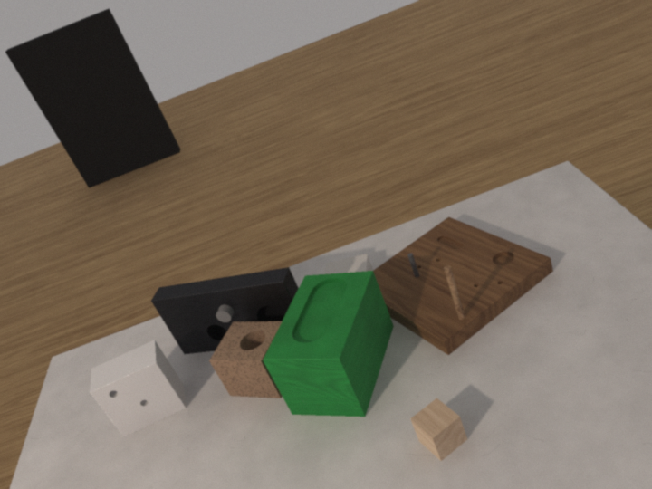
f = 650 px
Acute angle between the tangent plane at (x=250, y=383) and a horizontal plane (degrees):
90°
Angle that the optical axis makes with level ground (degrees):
31°
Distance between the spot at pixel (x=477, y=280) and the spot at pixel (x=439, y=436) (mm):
203 millimeters
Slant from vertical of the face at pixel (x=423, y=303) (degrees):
90°
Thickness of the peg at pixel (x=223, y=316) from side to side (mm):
17 millimeters
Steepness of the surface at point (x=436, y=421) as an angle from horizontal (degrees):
0°
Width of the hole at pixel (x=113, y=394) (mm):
9 millimeters
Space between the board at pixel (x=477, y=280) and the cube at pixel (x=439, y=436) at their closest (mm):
78 millimeters
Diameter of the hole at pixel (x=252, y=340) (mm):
28 millimeters
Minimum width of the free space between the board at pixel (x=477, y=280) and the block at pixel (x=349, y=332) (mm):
6 millimeters
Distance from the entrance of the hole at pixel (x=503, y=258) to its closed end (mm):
6 millimeters
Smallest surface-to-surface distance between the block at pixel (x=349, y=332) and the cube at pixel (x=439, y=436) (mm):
61 millimeters
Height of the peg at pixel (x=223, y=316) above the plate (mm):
10 millimeters
